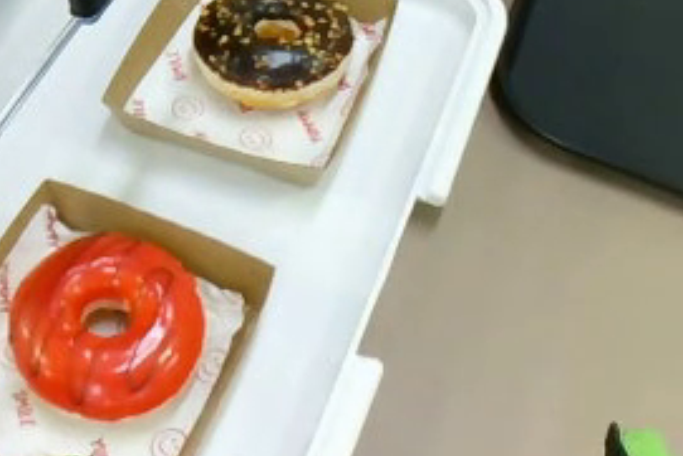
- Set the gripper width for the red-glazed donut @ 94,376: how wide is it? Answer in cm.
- I'd put it at 8.9 centimeters.
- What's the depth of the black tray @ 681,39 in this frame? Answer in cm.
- It's about 58.9 centimeters away.
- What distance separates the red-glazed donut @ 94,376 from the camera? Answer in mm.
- Around 395 millimeters.
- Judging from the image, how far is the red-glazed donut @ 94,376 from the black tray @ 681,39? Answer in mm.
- About 451 millimeters.
